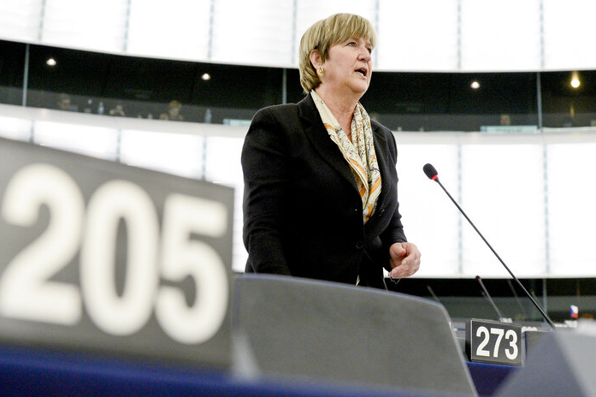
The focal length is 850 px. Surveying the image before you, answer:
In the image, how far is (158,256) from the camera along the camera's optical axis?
1.85 ft

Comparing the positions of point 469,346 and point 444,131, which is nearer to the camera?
point 469,346

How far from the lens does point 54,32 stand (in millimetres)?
11145

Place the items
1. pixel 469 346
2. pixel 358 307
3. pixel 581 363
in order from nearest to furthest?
pixel 581 363
pixel 358 307
pixel 469 346

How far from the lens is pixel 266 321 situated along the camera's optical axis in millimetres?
1052

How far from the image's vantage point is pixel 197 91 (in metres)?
11.7

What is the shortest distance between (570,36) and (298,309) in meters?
11.5

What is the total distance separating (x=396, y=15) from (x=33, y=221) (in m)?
11.7

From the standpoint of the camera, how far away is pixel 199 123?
37.8ft

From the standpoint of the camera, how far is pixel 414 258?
211cm

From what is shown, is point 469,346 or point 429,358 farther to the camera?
point 469,346

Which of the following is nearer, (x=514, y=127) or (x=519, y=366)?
(x=519, y=366)

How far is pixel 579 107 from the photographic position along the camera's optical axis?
38.6ft

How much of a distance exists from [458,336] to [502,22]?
695 centimetres

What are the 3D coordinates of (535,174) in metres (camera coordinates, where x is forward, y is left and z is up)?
(11.52, -3.22, 0.32)

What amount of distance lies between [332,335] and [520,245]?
1059cm

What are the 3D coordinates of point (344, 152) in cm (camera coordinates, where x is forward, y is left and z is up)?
(216, -12, 12)

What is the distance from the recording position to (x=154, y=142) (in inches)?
450

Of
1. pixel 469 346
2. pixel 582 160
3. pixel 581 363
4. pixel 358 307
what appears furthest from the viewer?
pixel 582 160

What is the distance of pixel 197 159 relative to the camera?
11546 mm

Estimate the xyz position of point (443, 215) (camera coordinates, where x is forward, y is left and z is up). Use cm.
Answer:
(1146, -196, -22)

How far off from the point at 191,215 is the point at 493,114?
37.9 feet

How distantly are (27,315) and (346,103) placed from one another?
1941 millimetres
